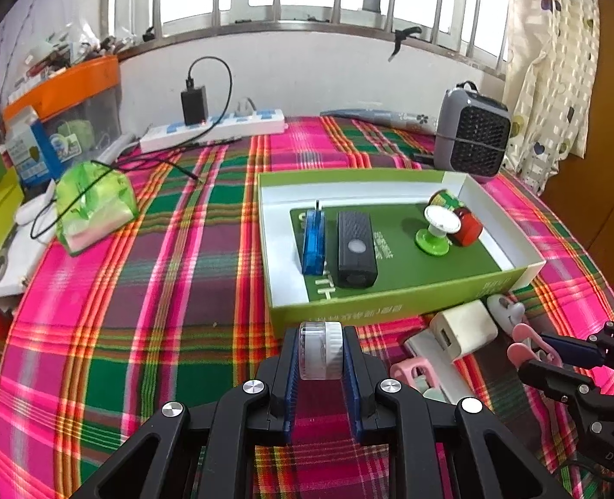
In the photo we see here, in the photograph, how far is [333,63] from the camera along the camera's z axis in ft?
1.72

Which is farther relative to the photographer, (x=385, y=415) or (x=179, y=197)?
(x=179, y=197)

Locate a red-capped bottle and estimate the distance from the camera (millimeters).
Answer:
(463, 225), 210 millimeters

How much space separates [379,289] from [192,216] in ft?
0.60

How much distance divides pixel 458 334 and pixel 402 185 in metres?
0.17

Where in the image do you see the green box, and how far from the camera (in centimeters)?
(383,307), 14.9 centimeters

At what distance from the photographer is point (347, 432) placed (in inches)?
4.58

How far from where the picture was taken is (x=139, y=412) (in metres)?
0.11

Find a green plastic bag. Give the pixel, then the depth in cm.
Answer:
[91,206], 19.5 cm

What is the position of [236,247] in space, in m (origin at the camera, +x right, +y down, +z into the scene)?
(-0.057, -0.002, 0.213)

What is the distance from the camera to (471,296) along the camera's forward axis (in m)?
0.17

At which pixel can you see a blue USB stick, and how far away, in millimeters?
[313, 243], 186 millimeters

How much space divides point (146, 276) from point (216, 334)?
86 millimetres

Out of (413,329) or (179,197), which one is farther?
(179,197)

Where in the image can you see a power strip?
(214, 126)

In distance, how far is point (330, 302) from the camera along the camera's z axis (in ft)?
0.45

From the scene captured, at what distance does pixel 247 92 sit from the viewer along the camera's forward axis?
541mm

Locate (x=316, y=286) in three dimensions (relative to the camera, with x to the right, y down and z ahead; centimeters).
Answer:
(0.6, 2.6, 18.5)

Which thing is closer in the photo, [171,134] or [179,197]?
[179,197]

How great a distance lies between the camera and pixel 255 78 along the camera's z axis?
0.52 m

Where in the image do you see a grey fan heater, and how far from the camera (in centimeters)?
(472, 139), 28.3 centimeters

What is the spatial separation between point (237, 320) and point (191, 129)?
35.6 cm

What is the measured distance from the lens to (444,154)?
30.8cm
